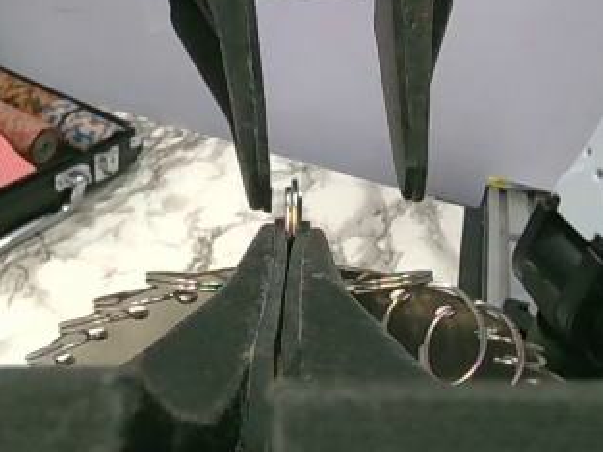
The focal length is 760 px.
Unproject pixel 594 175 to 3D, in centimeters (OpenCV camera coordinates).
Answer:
(17.1, -2.9, 43.3)

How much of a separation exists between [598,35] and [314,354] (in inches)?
27.03

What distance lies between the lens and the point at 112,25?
31.15 inches

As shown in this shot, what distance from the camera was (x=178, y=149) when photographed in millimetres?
740

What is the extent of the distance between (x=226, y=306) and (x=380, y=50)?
0.339 feet

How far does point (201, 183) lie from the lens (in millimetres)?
695

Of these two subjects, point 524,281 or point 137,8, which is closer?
point 524,281

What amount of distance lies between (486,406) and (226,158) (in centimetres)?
71.7

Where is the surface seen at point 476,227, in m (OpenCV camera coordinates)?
(0.168, 0.001, 0.720)

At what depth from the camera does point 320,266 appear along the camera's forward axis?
0.403 feet

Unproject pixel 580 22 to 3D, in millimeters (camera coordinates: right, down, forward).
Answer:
(262, -191, 682)

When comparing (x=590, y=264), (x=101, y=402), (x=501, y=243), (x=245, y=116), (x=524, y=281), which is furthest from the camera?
(x=501, y=243)

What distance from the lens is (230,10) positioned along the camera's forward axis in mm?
160

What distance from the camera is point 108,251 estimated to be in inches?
23.20

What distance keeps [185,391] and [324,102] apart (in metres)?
0.72

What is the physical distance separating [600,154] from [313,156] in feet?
1.38

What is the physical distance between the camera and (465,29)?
0.71m

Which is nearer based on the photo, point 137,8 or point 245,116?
point 245,116

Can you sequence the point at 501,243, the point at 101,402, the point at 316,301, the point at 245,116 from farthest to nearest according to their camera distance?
the point at 501,243
the point at 245,116
the point at 316,301
the point at 101,402

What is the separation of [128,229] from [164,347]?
539mm

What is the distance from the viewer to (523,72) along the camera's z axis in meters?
0.72

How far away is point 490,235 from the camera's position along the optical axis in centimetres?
71.2

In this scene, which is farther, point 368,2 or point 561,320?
point 368,2
